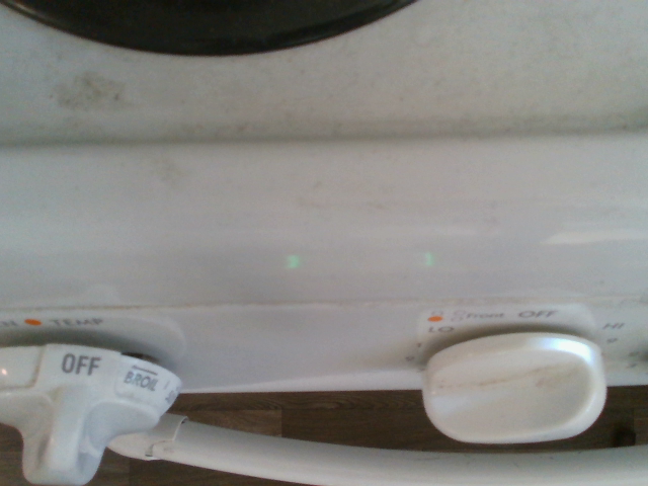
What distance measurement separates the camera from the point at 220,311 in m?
0.159

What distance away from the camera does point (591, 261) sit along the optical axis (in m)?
0.143

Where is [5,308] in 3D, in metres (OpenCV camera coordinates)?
(-0.079, 0.018, 0.153)

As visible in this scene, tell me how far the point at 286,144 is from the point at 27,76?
2.49 inches

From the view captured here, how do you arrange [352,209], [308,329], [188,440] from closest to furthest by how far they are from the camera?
1. [352,209]
2. [308,329]
3. [188,440]

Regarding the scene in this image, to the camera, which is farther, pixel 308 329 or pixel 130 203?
pixel 308 329

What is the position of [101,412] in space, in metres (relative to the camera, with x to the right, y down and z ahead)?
(-0.059, 0.047, 0.165)

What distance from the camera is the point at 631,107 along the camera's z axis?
5.65 inches

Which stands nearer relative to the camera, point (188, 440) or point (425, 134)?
point (425, 134)

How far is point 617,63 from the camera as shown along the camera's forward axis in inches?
5.65

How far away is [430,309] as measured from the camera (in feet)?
0.528

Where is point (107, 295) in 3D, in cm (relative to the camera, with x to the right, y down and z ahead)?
(-5.3, 1.4, 15.0)

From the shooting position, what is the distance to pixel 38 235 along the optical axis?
133mm

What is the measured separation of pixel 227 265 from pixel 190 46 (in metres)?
0.051

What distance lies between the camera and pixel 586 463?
0.269 meters

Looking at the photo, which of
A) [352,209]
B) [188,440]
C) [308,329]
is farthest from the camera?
[188,440]

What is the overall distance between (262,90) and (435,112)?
0.041m

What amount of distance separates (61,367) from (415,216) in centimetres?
10.0

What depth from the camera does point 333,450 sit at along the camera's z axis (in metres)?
0.278

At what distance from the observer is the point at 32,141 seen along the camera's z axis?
14.4 cm

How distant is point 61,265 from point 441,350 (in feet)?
0.352

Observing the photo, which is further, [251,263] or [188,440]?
[188,440]

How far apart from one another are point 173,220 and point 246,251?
17mm
